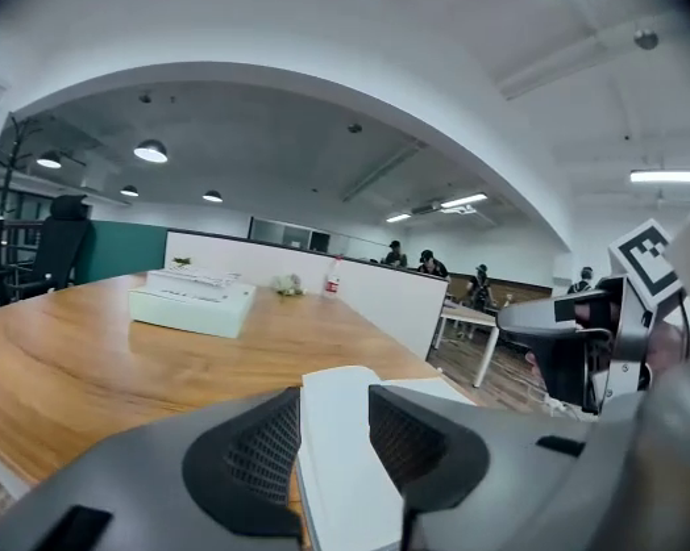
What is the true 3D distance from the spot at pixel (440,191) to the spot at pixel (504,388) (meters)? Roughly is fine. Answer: About 4.48 meters.
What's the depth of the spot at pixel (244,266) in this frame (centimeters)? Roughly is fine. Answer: 91 centimeters, roughly.
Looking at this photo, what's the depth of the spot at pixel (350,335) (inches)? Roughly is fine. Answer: I'd say 20 inches.
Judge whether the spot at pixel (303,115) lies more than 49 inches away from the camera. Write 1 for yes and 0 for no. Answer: 1
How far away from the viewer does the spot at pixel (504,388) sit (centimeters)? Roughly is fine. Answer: It's about 166 centimeters away.
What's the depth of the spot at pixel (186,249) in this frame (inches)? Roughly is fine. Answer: That's 32 inches.
